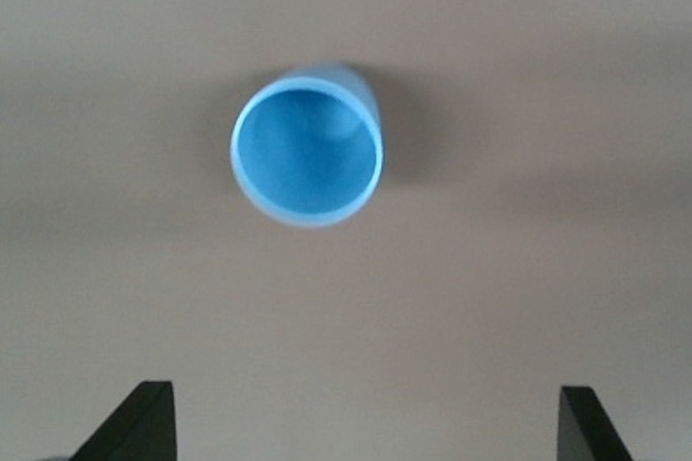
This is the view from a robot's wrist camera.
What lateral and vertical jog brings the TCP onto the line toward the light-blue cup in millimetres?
left: 60 mm, then up: 35 mm
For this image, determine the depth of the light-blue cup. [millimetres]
~429 mm
